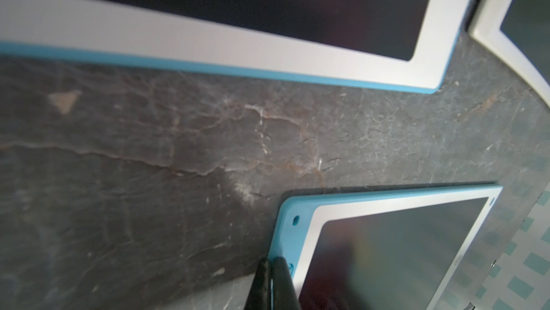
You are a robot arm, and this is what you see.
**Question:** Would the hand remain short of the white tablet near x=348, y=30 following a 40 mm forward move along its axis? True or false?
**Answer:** False

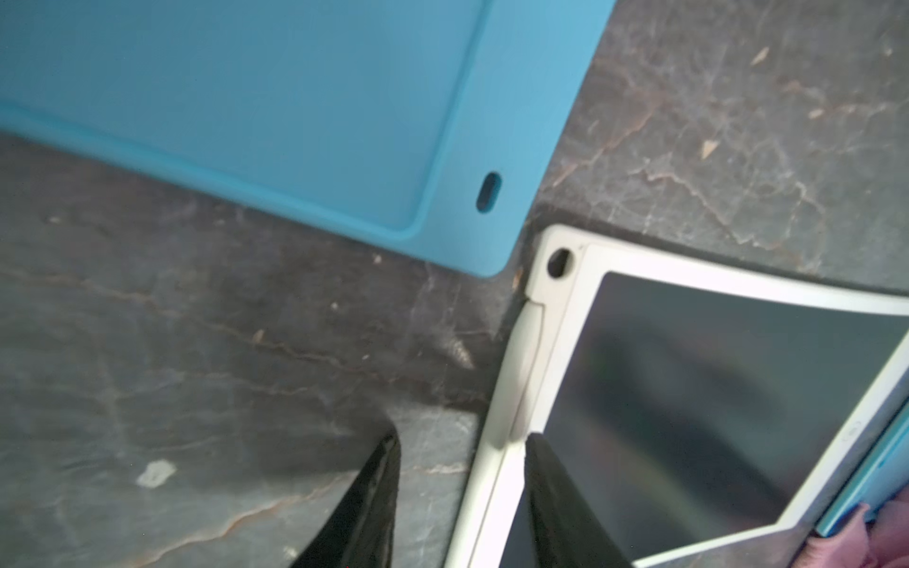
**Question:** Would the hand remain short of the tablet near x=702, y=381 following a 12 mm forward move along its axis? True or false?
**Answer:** True

